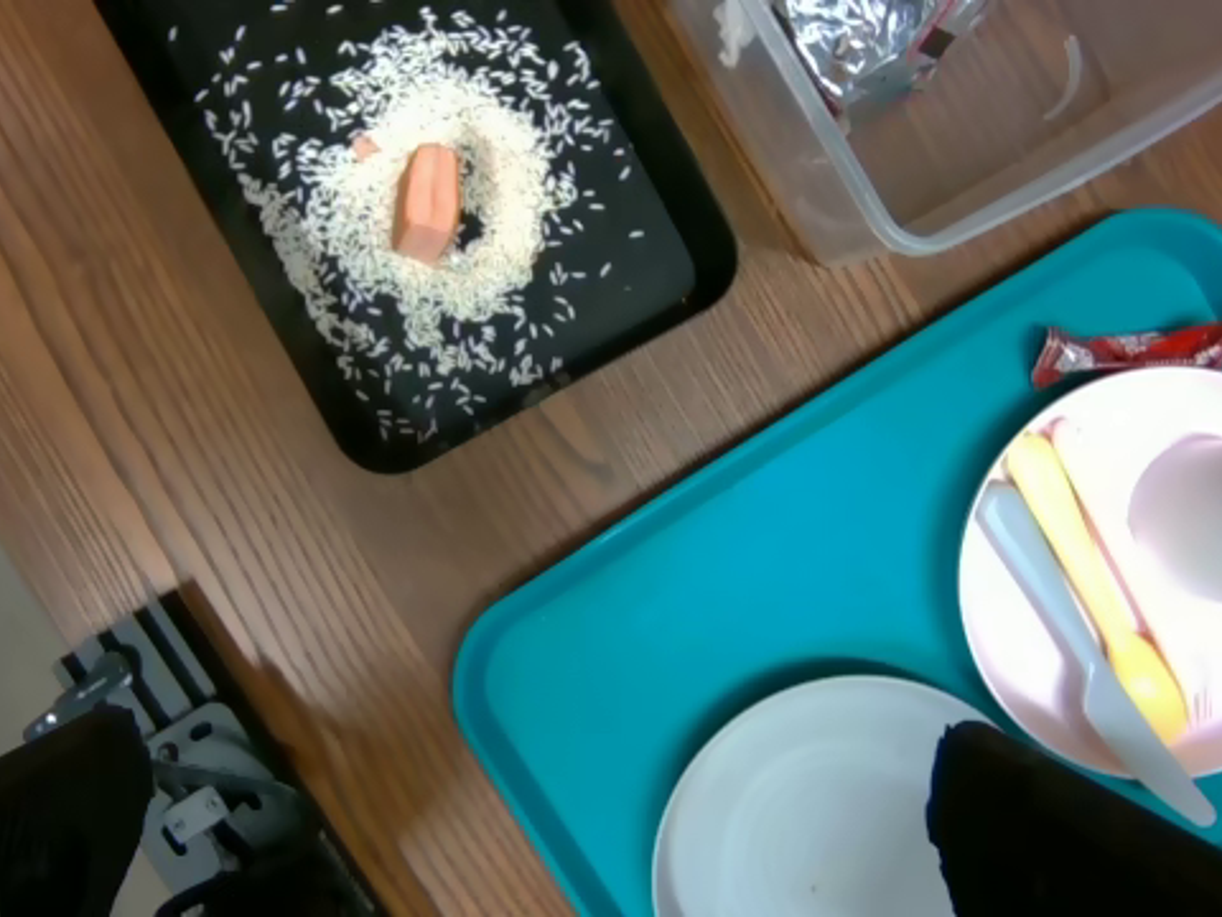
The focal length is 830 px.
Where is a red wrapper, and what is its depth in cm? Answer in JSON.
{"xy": [1139, 350], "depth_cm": 37.2}
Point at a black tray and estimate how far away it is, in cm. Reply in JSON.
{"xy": [614, 230], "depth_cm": 37.6}
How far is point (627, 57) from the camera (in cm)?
35.7
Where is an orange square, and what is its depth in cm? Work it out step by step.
Pixel: (423, 197)
Opposite edges: (422, 262), (436, 145)
Apparent size = sqrt((436 - 422)**2 + (262 - 145)**2) = 118 px
Actual size ~ 4.9 cm
Distance = focal length * actual size / apparent size = 830 * 4.9 / 118 = 34.5 cm
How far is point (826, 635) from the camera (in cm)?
38.7
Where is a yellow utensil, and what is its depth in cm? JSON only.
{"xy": [1090, 587], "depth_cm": 37.3}
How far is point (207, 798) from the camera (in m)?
0.37
